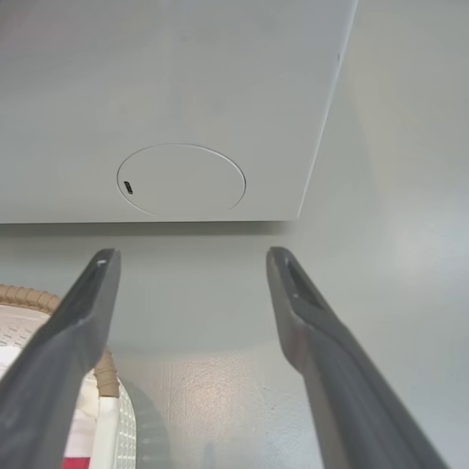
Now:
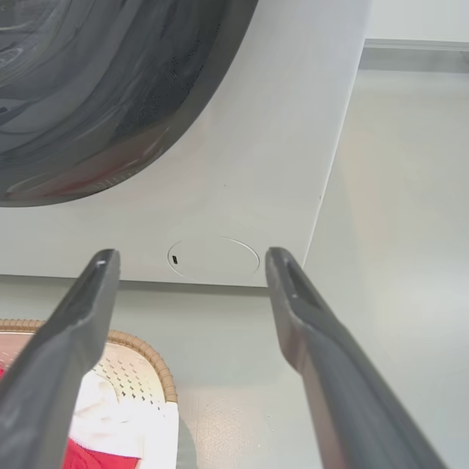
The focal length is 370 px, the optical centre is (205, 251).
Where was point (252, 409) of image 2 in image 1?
[243, 380]
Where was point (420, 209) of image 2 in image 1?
[446, 118]
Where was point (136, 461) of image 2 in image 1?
[86, 461]
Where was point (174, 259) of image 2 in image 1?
[127, 186]
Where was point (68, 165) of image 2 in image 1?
out of view
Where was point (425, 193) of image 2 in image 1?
[451, 98]
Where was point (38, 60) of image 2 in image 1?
out of view
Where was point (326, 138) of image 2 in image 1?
out of view
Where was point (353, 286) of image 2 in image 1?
[367, 216]
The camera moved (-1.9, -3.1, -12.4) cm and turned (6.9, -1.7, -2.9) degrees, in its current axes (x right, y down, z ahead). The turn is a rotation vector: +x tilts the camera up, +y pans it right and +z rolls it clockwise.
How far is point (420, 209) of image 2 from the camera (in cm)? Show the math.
Match in image 1: (446, 118)
Lens distortion: small
Without the rotation = (446, 118) rotated by (-6.9, 1.7, 2.9) degrees = (459, 177)
Shift in x = 459 − 420 = 39 px
Pixels from centre = 459 − 205 = 254 px
Depth = (focal length × move right − pixels from centre × move ahead) / shift = (370 × (-1.9) − 254 × (-12.4)) / 39 = (-703 − (-3149.6)) / 39 = 2446.6 / 39 = 62.7 cm
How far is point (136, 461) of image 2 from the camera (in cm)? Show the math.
Match in image 1: (86, 461)
Lens distortion: small
Without the rotation = (86, 461) rotated by (-6.9, 1.7, 2.9) degrees = (77, 515)
Shift in x = 77 − 136 = -59 px
Pixels from centre = 77 − 205 = -128 px
Depth = (focal length × move right − pixels from centre × move ahead) / shift = (370 × (-1.9) − (-128) × (-12.4)) / (-59) = (-703 − 1587.2) / (-59) = -2290.2 / (-59) = 38.8 cm
